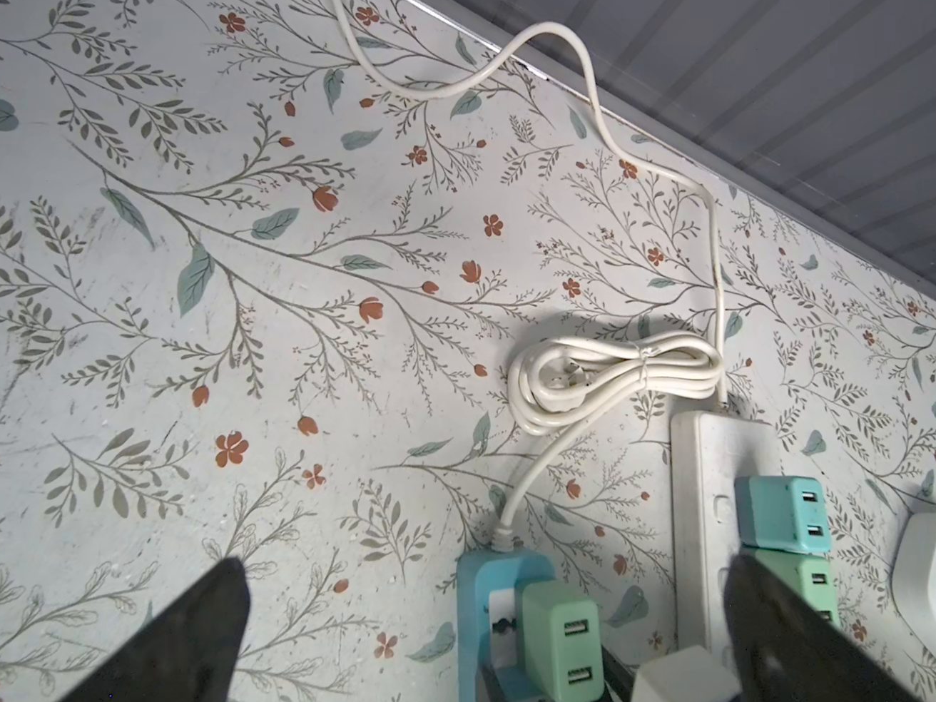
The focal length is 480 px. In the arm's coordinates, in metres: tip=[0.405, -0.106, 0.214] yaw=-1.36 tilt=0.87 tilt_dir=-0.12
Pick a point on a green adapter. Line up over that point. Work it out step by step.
Green adapter: pixel (558, 617)
Spot straight below the gripper: (353, 526)
Gap right in the image ≈ 0.085 m
Gap up in the image ≈ -0.034 m
Image right, in the arm's axes = (cos(yaw), sin(yaw)) = (cos(-1.36), sin(-1.36)) = (0.209, -0.978)
Image up, in the arm's axes = (-sin(yaw), cos(yaw)) = (0.978, 0.209)
Move = gap right × image right + gap up × image up = 0.085 × (0.209, -0.978) + (-0.034) × (0.978, 0.209) = (-0.015, -0.090) m
Goal = tip + move = (0.405, -0.106) + (-0.015, -0.090) = (0.390, -0.196) m
Length of the move = √((-0.015)² + (-0.090)²) = 0.091 m
Lined up to begin with (within 0.02 m)? 0.091 ≥ 0.02, so no
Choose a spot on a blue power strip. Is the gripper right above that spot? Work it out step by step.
Blue power strip: pixel (486, 572)
Spot straight below the gripper: (353, 526)
Gap right in the image ≈ 0.067 m
Gap up in the image ≈ -0.021 m
Image right, in the arm's axes = (cos(yaw), sin(yaw)) = (cos(-1.36), sin(-1.36)) = (0.209, -0.978)
Image up, in the arm's axes = (-sin(yaw), cos(yaw)) = (0.978, 0.209)
Move = gap right × image right + gap up × image up = 0.067 × (0.209, -0.978) + (-0.021) × (0.978, 0.209) = (-0.007, -0.070) m
Goal = tip + move = (0.405, -0.106) + (-0.007, -0.070) = (0.398, -0.176) m
Length of the move = √((-0.007)² + (-0.070)²) = 0.070 m
Lined up (within 0.02 m)? 0.070 ≥ 0.02, so no
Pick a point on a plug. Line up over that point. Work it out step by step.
Plug: pixel (781, 504)
Spot straight below the gripper: (353, 526)
Gap right in the image ≈ 0.251 m
Gap up in the image ≈ 0.009 m
Image right, in the arm's axes = (cos(yaw), sin(yaw)) = (cos(-1.36), sin(-1.36)) = (0.209, -0.978)
Image up, in the arm's axes = (-sin(yaw), cos(yaw)) = (0.978, 0.209)
Move = gap right × image right + gap up × image up = 0.251 × (0.209, -0.978) + 0.009 × (0.978, 0.209) = (0.061, -0.244) m
Goal = tip + move = (0.405, -0.106) + (0.061, -0.244) = (0.466, -0.350) m
Length of the move = √(0.061² + (-0.244)²) = 0.252 m
Lined up to begin with (within 0.02 m)? 0.252 ≥ 0.02, so no
